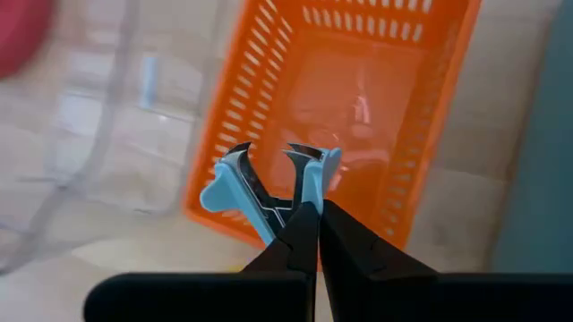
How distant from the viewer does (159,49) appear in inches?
9.57

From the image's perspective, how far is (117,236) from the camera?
0.790 ft

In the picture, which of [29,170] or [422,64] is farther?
[29,170]

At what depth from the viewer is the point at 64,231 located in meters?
0.258

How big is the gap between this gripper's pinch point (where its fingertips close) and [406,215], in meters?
0.050

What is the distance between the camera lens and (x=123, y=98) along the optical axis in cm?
25.0

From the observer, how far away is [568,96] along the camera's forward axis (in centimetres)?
16.0

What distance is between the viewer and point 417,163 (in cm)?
13.7

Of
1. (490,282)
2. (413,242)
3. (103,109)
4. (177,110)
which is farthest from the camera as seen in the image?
(103,109)

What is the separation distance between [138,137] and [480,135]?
9.89 inches

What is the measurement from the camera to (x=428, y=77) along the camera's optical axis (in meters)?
0.172

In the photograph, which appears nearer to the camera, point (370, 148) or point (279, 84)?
point (370, 148)

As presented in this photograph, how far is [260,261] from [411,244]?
0.145m

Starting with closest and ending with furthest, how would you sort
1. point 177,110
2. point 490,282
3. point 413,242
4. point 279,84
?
point 490,282, point 413,242, point 279,84, point 177,110

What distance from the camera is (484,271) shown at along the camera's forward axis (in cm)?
16.5

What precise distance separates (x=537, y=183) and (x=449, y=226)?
0.052 m

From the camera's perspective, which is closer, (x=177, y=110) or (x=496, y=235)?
(x=496, y=235)

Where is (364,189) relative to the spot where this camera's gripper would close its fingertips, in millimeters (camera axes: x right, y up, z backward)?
(39, 1, -78)

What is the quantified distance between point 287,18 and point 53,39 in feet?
0.807

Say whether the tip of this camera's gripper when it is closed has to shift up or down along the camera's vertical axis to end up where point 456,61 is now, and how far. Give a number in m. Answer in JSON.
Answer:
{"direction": "up", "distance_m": 0.065}

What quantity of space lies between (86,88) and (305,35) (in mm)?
208

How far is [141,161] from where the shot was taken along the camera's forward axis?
0.786 ft

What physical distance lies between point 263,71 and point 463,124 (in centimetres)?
12.9

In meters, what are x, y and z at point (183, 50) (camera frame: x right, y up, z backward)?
(-0.086, 0.092, -0.236)

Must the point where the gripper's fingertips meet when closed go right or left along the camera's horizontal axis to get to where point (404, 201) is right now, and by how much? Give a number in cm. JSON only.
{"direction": "right", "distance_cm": 4.8}

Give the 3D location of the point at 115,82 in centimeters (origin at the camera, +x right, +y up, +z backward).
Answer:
(-15.3, 7.1, -25.4)

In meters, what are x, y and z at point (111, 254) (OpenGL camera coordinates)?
(-0.149, -0.077, -0.241)
